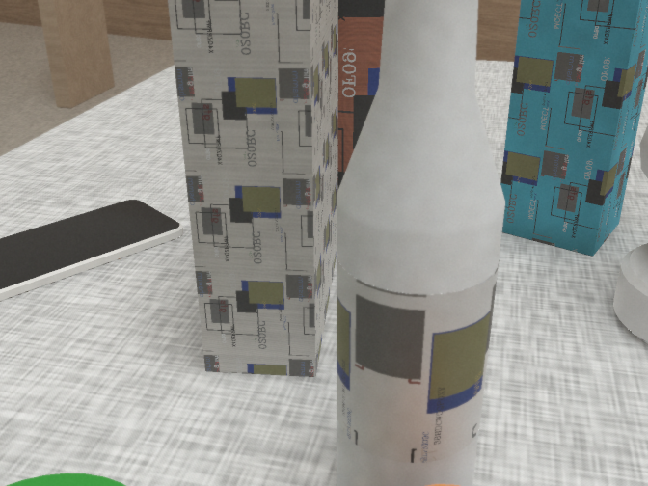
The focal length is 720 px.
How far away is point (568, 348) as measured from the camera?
1.340 feet

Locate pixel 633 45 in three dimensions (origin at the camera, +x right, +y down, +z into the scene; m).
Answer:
(0.193, -0.123, 0.444)

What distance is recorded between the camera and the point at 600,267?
0.494 meters

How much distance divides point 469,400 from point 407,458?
3.3cm

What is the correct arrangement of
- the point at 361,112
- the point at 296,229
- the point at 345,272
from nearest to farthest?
the point at 345,272 < the point at 296,229 < the point at 361,112

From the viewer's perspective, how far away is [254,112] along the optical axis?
1.058 ft

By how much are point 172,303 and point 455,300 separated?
0.257 m

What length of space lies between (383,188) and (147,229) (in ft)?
1.110

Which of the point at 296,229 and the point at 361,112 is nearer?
the point at 296,229

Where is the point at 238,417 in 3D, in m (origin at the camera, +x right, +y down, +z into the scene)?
(-0.043, 0.087, 0.359)

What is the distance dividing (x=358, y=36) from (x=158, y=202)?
22.0 centimetres

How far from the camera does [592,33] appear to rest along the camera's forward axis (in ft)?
1.481

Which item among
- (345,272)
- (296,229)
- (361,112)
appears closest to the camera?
(345,272)

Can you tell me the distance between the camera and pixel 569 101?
1.562 feet

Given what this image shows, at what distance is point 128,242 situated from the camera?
0.516 meters

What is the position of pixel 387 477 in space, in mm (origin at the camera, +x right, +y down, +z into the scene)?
(25, 92, 280)

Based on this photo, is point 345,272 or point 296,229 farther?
point 296,229

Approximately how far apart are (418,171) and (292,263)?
140 millimetres

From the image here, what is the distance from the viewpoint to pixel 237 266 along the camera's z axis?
36.0 cm

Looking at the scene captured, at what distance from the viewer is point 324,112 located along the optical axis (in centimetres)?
38.1

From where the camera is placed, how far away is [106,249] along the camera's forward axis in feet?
1.662

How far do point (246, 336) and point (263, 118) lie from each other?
120mm
